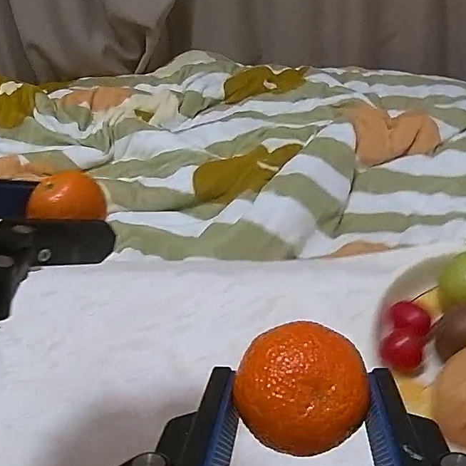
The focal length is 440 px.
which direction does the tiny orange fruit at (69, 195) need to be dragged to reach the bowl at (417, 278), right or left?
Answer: Right.
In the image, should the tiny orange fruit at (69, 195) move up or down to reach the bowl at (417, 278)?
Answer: Down.
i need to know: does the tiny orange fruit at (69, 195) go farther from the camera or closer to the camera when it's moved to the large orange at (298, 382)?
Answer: Closer.
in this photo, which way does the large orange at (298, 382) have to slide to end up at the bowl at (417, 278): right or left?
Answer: Right.
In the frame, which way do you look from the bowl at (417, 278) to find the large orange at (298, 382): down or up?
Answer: Down.
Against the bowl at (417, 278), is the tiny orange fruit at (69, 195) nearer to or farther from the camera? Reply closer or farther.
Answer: Closer.
